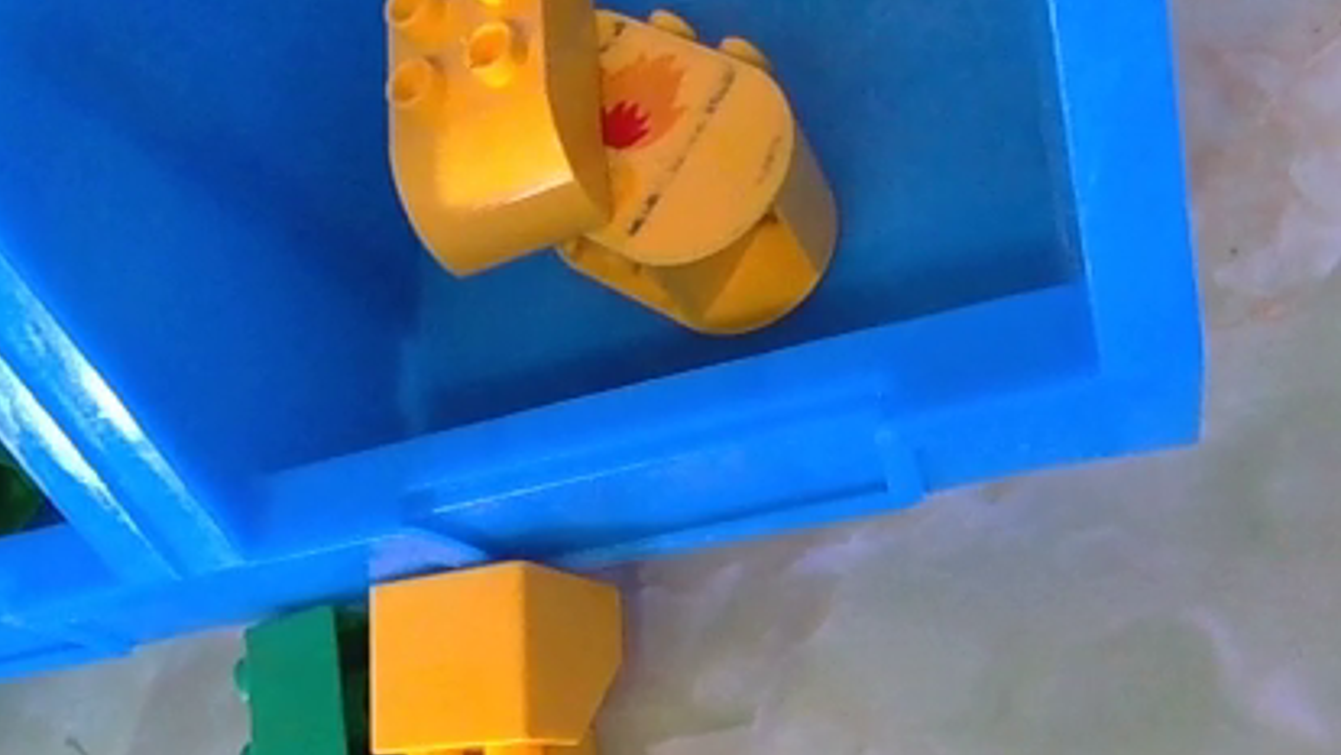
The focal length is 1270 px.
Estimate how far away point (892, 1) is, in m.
0.240
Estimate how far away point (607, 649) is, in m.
0.221
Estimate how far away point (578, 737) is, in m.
0.207
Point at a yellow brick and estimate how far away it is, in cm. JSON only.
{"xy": [493, 34], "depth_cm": 20.3}
